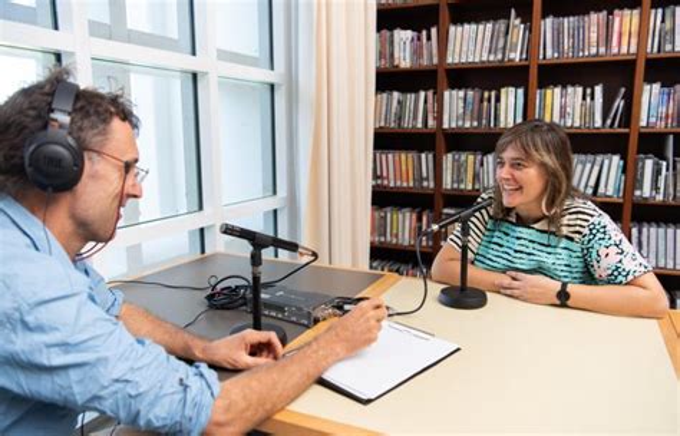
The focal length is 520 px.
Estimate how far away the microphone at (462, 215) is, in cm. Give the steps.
Edges: (423, 233), (493, 200)
Real size across the line of sight ≈ 21.0 cm
Apparent size = √((493 - 423)² + (233 - 200)²) = 77 px
Depth = focal length · real size / apparent size = 520 · 21.0 / 77 = 141.8 cm
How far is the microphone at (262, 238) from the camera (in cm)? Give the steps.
Edges: (219, 229), (316, 256)
Real size across the line of sight ≈ 22.4 cm
Apparent size = √((316 - 219)² + (256 - 229)²) = 101 px
Depth = focal length · real size / apparent size = 520 · 22.4 / 101 = 115.3 cm
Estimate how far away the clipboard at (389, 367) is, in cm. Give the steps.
Edges: (319, 381), (459, 348)
Real size across the line of sight ≈ 29.5 cm
Apparent size = √((459 - 319)² + (381 - 348)²) = 144 px
Depth = focal length · real size / apparent size = 520 · 29.5 / 144 = 106.5 cm
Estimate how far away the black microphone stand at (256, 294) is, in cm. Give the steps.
Edges: (257, 244), (234, 333)
Real size across the line of sight ≈ 20.7 cm
Apparent size = √((257 - 234)² + (333 - 244)²) = 92 px
Depth = focal length · real size / apparent size = 520 · 20.7 / 92 = 117.0 cm
